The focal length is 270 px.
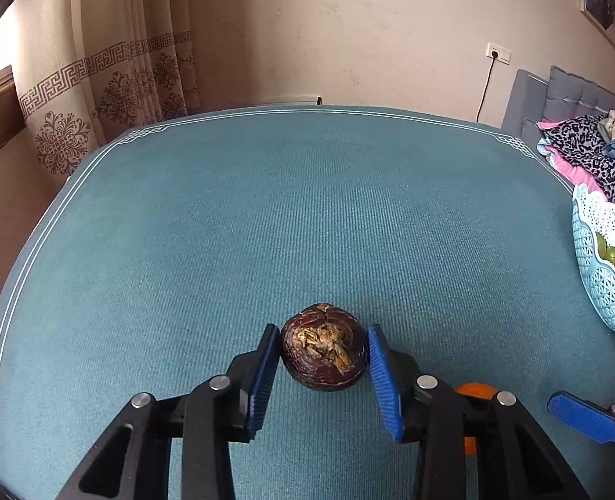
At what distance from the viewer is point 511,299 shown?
0.16 metres

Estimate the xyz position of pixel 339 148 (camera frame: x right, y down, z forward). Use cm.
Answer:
(3.4, -11.3, 28.5)

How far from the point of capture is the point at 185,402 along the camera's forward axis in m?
0.07

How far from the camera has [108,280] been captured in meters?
0.17

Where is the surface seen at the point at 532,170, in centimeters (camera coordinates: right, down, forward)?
(34.5, -13.1, 29.7)

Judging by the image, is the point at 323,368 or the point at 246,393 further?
the point at 323,368

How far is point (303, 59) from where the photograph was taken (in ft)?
3.33

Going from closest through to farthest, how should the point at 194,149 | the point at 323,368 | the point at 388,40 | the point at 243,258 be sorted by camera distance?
the point at 323,368, the point at 243,258, the point at 194,149, the point at 388,40

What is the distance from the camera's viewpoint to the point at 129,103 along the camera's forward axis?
1.510 feet

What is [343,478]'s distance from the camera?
96mm

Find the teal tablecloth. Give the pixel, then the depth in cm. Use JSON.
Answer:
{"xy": [280, 222], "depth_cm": 20.4}

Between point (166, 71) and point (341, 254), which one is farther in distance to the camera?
point (166, 71)

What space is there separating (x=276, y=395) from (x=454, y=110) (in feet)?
5.20

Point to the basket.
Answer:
[605, 284]

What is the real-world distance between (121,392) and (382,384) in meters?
0.15

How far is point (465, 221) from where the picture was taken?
0.692 ft

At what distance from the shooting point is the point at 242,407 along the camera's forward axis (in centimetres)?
6.6

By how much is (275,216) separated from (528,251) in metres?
0.23

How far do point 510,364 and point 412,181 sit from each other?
0.615 feet

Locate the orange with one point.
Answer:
(474, 392)
